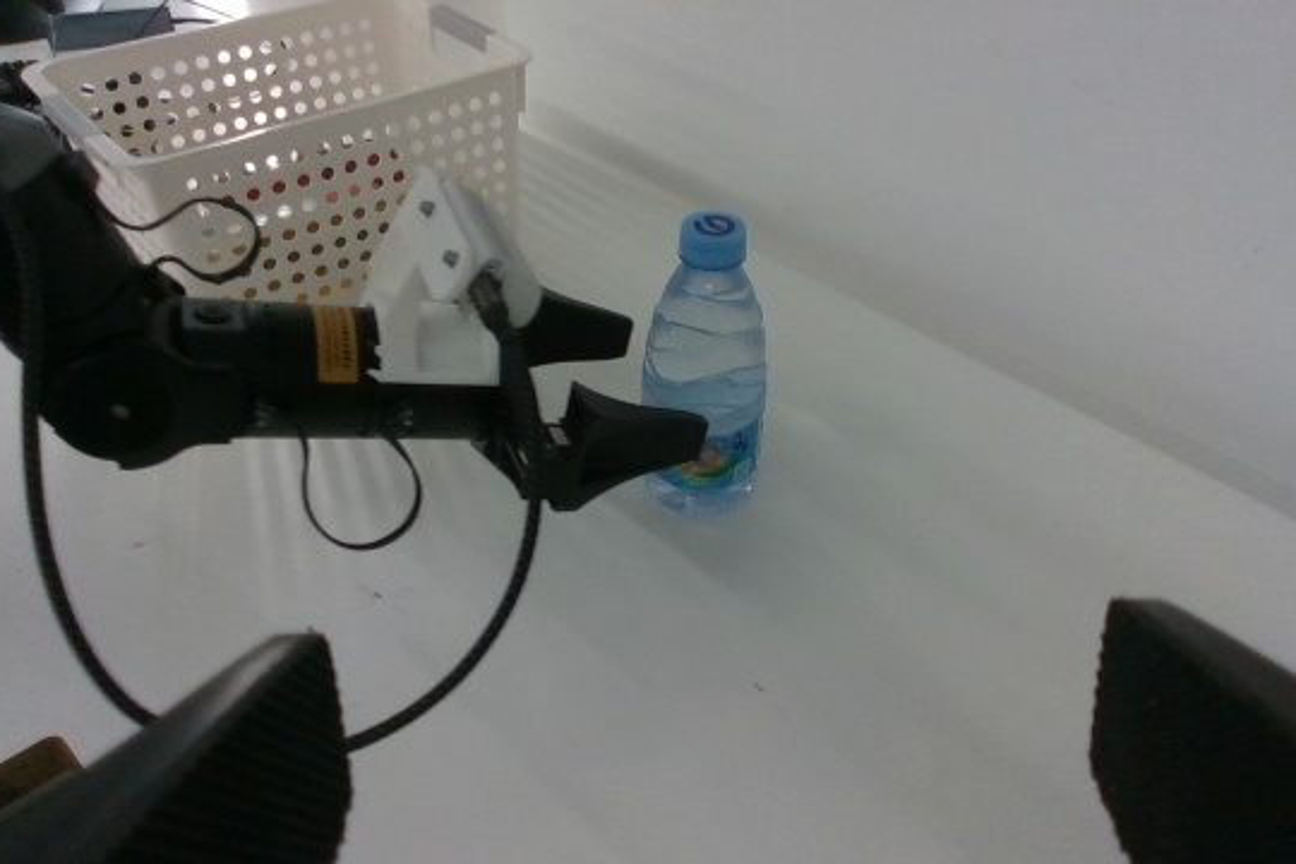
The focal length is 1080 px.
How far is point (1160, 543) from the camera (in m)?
0.577
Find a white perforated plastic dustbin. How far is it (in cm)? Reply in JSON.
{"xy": [178, 130], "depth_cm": 75.9}
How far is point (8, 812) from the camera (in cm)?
38.0
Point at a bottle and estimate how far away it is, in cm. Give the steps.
Position in the image: (706, 349)
Edge pixels: (646, 362), (764, 362)
Size in the image = 764 - 646 = 118 px
Physical size ≈ 5.8 cm
Depth = focal length × physical size / size in the image = 1080 × 5.8 / 118 = 53.1 cm
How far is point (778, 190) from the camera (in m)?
0.829
